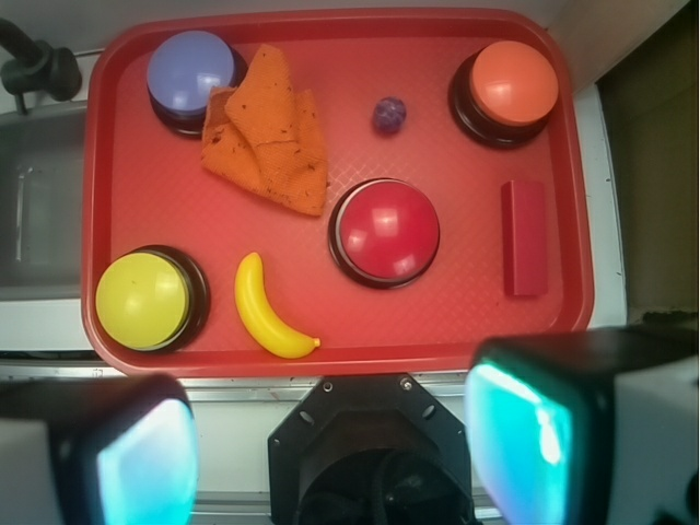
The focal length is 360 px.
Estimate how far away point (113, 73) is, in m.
0.300
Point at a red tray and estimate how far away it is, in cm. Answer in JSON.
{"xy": [438, 329], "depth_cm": 28.8}
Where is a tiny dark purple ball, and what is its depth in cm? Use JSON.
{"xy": [388, 116], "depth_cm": 27.8}
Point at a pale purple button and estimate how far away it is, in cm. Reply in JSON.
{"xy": [191, 69], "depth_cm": 27.5}
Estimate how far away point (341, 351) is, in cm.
28.3
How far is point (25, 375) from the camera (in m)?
0.283
